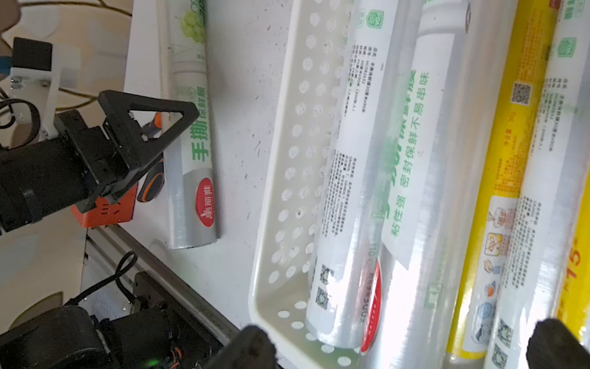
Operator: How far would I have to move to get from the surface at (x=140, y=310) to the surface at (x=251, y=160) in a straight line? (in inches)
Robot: 10.4
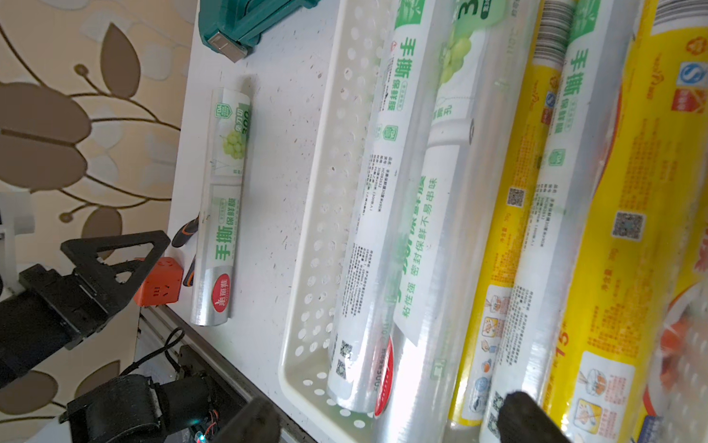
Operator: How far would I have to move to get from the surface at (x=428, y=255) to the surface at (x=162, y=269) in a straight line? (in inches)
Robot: 20.7
